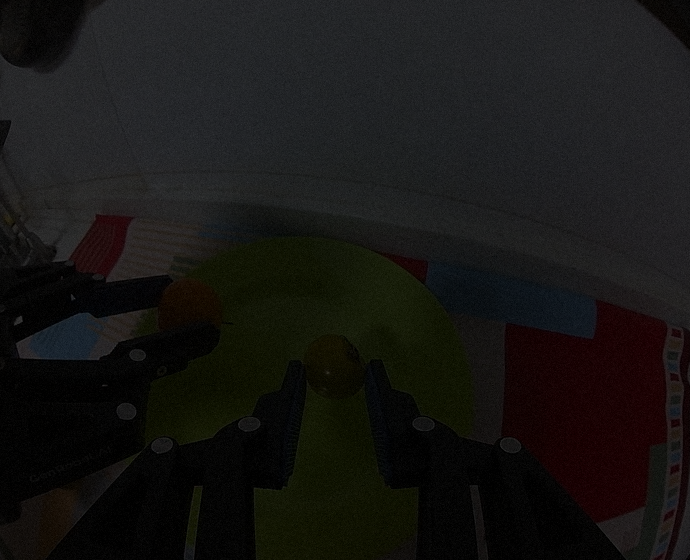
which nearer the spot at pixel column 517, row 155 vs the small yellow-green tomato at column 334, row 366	small yellow-green tomato at column 334, row 366
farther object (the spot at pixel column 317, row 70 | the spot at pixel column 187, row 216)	spot at pixel column 187, row 216
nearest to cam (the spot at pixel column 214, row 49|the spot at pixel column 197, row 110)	spot at pixel column 214, row 49
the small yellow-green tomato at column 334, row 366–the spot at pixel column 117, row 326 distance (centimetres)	20
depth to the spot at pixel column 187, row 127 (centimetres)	18
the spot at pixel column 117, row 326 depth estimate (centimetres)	19
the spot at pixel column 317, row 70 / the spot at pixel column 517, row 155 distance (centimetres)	13
